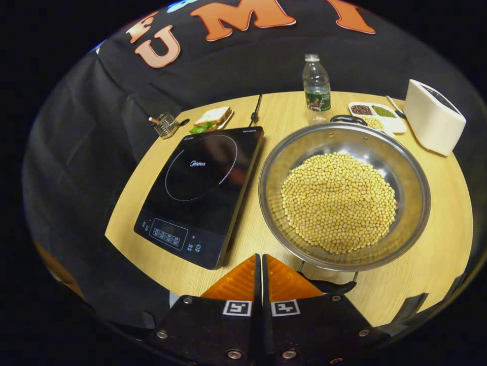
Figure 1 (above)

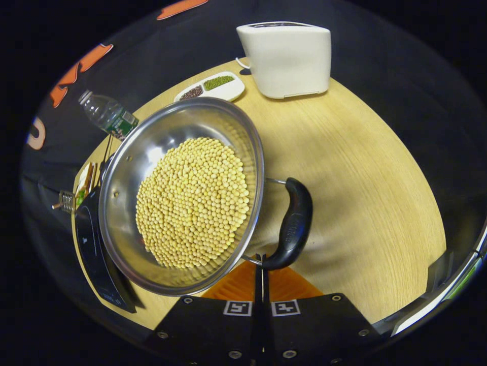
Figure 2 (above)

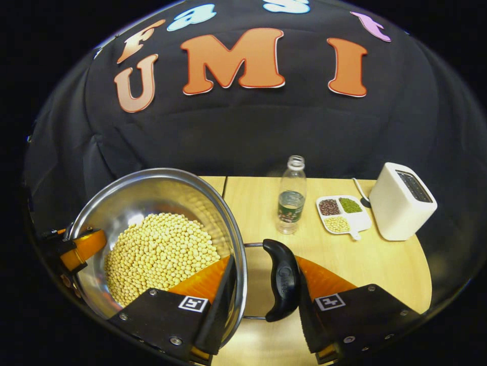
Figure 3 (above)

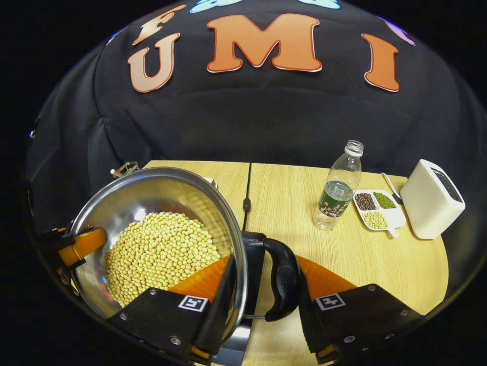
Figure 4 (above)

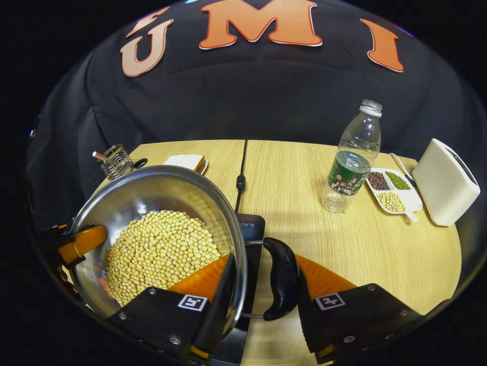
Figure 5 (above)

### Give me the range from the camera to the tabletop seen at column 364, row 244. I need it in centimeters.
22.2 centimetres

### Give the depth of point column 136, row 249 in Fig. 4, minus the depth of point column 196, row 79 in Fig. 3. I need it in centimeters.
-20.2 centimetres

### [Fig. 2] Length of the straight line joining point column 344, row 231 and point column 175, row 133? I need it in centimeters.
27.7 centimetres

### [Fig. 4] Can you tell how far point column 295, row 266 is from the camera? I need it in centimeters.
11.1 centimetres

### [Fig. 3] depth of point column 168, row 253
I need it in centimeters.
18.5 centimetres

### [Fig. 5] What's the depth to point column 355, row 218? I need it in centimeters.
26.4 centimetres

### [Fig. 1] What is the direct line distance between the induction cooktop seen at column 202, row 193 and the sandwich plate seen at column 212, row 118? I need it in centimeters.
32.6 centimetres

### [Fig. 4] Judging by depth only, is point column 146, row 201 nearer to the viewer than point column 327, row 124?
yes

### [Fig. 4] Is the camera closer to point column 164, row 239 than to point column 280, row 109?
yes

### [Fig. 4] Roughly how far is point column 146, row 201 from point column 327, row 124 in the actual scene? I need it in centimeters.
52.6 centimetres

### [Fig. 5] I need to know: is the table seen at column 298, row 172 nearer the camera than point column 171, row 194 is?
no

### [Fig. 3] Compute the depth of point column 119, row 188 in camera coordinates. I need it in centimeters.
20.1 centimetres

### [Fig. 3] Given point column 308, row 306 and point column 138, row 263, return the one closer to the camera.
point column 308, row 306

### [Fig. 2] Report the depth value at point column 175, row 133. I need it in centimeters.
23.0 centimetres

